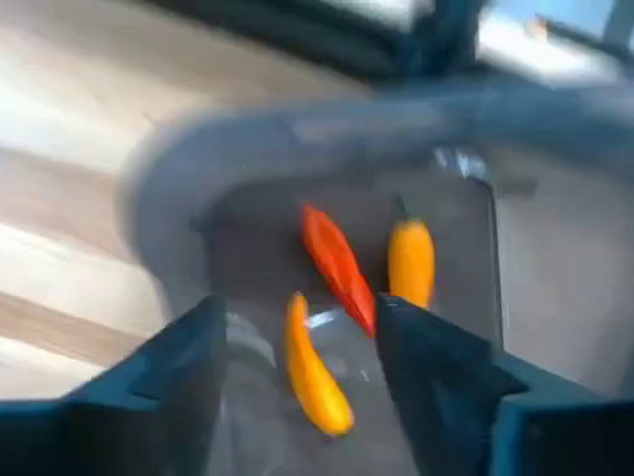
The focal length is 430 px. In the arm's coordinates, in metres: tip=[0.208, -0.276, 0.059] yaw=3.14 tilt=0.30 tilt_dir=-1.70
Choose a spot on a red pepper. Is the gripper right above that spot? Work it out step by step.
Red pepper: pixel (337, 271)
Going straight down, the gripper lands at: (289, 274)
Error right in the picture ≈ 0.018 m
Error up in the picture ≈ 0.002 m
Picture right, in the arm's axes = (cos(yaw), sin(yaw)) = (cos(3.14), sin(3.14)) = (-1.000, 0.002)
Picture up, in the arm's axes = (-sin(yaw), cos(yaw)) = (-0.002, -1.000)
Move = error right · picture right + error up · picture up = 0.018 · (-1.000, 0.002) + 0.002 · (-0.002, -1.000) = (-0.018, -0.002) m
Goal = tip + move = (0.208, -0.276) + (-0.018, -0.002) = (0.190, -0.278) m
Length of the move = √((-0.018)² + (-0.002)²) = 0.018 m
Lined up (within 0.02 m)? 0.018 < 0.02, so yes
